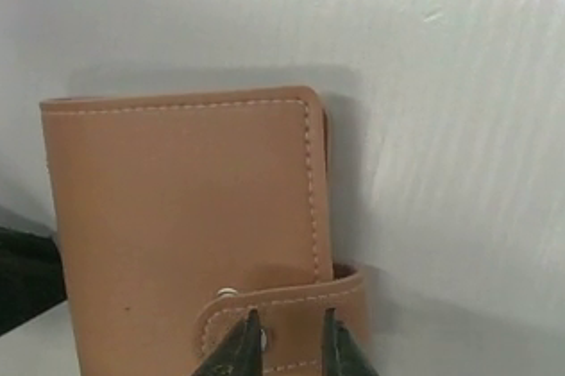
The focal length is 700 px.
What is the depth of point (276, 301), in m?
0.16
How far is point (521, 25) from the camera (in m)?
0.15
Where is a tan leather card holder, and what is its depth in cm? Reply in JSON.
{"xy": [190, 197], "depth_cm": 16.4}
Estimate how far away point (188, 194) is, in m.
0.16
